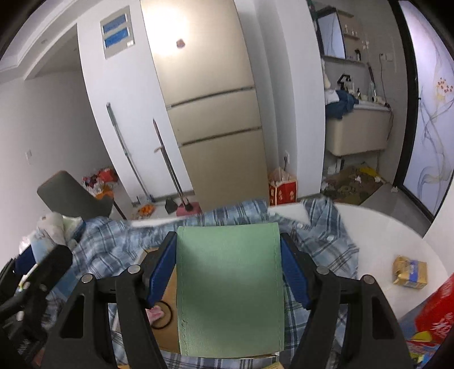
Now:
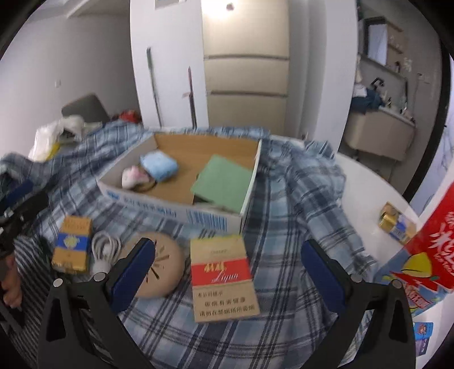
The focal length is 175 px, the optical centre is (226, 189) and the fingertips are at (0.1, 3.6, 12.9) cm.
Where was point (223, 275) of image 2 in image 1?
out of view
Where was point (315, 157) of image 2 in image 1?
[327, 244]
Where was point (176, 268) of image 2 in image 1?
out of view
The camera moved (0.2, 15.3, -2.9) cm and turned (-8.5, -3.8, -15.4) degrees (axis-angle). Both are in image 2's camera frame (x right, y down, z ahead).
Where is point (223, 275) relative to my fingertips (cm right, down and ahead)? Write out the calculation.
Match in image 1: out of view, so can't triangulate
Depth by eye ≈ 14.6 cm
Right of the camera ≈ -0.2 cm
Down from the camera ≈ 7.9 cm
Offset = (right, down, depth) - fingertips = (-0.2, 7.9, 14.6) - (0.1, 3.6, 12.9) = (-0.3, 4.3, 1.7) cm
Would the fingertips close on that exact spot? no
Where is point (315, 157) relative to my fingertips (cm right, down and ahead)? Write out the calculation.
Match in image 1: (327, 244)
Lens distortion: too large to triangulate
Depth by eye ≈ 26.9 cm
Right of the camera ≈ 15.3 cm
Down from the camera ≈ -5.5 cm
Offset = (right, down, depth) - fingertips = (15.3, -5.5, 26.9) - (0.1, 3.6, 12.9) = (15.2, -9.1, 14.0) cm
Would the fingertips close on that exact spot? no
